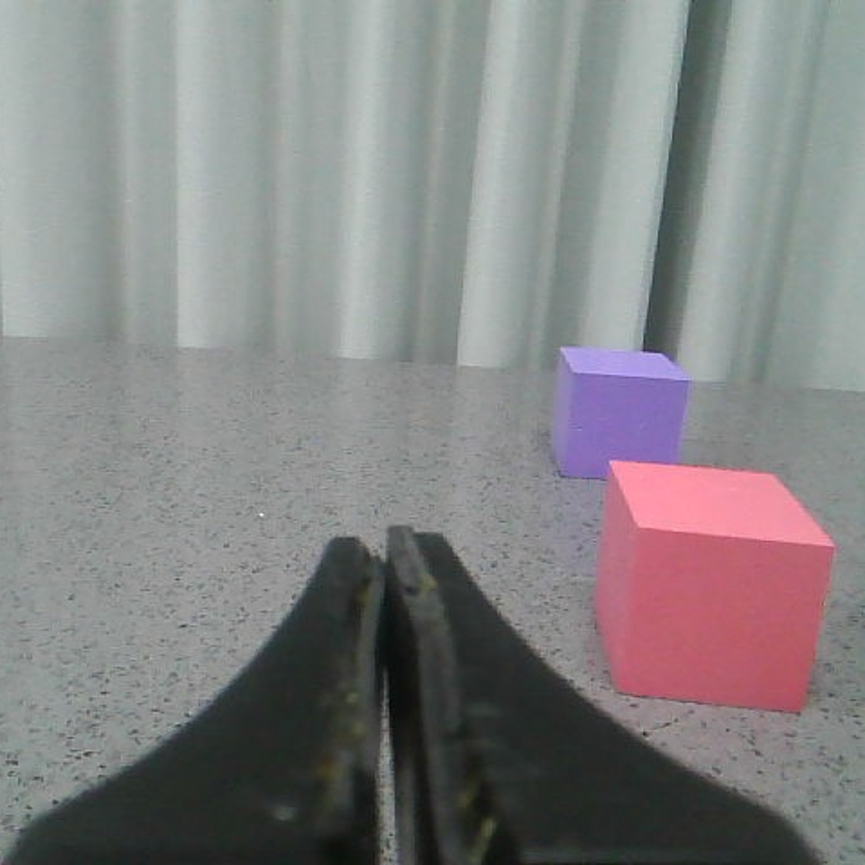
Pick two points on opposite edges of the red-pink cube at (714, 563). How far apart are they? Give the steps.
Physical size ≈ 8.2 cm
Endpoints: (700, 700), (725, 470)
Apparent size = √((725 - 700)² + (700 - 470)²) = 231 px
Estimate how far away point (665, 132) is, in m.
0.666
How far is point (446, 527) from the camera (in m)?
0.414
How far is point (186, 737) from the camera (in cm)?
7.0
